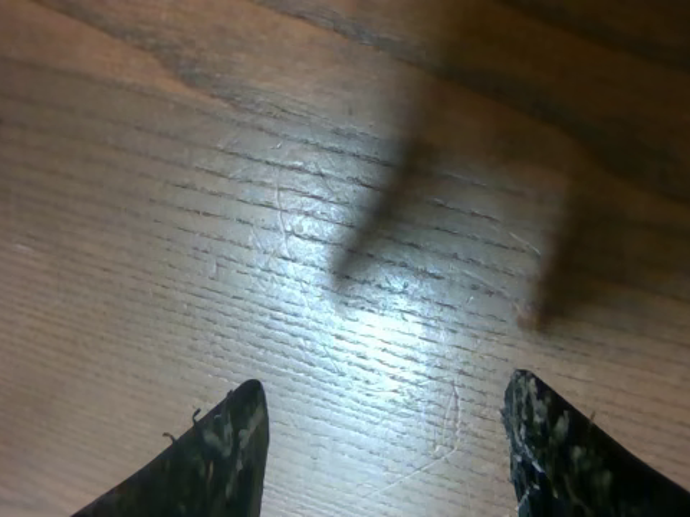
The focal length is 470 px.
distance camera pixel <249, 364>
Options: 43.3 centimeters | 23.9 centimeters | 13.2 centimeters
13.2 centimeters
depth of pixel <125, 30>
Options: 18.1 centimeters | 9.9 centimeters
9.9 centimeters
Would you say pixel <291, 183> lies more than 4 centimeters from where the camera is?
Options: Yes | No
Yes
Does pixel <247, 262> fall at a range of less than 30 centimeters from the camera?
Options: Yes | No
Yes
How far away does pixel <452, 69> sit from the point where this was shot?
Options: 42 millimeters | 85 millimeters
85 millimeters
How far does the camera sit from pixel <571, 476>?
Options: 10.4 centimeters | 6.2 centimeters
6.2 centimeters
